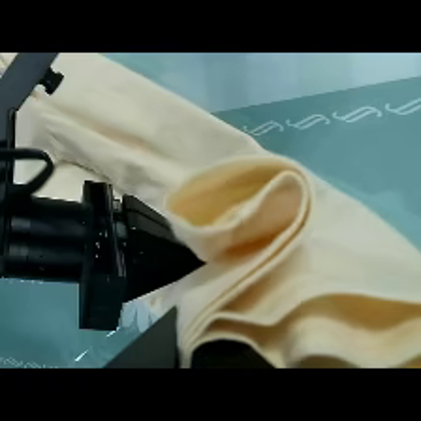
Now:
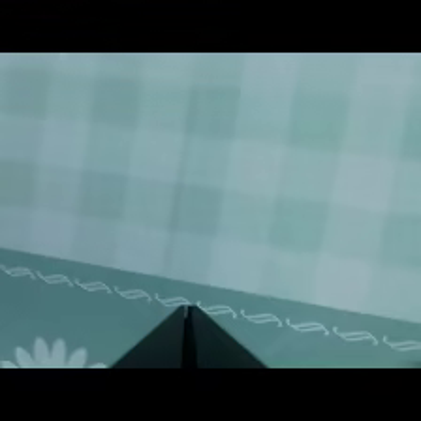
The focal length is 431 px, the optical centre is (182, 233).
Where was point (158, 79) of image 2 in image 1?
out of view
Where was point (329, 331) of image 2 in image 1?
[387, 110]
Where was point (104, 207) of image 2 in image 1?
[148, 66]
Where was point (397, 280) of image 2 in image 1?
out of view
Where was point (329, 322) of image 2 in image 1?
[385, 99]
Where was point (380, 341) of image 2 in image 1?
out of view
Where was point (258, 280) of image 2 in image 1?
[300, 82]
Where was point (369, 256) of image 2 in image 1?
out of view
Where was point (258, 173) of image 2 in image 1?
out of view
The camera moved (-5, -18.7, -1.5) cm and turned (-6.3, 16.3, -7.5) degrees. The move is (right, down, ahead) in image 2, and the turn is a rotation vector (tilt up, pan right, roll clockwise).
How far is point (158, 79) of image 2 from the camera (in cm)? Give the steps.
In image 1: out of view, so can't triangulate
Estimated depth: about 36.1 cm
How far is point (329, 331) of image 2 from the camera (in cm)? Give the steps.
In image 1: (387, 110)
Lens distortion: small
With the camera's turn undone = (387, 110) rotated by (6.3, -16.3, 7.5) degrees = (272, 90)
Shift in y = 90 - 331 = -241 px
Pixels from centre = 90 - 233 = -143 px
Depth = (focal length * move down - pixels from centre * move ahead) / shift = (431 * (-18.7) - (-143) * (-1.5)) / (-241) = (-8059.7 - 214.5) / (-241) = -8274.2 / (-241) = 34.3 cm
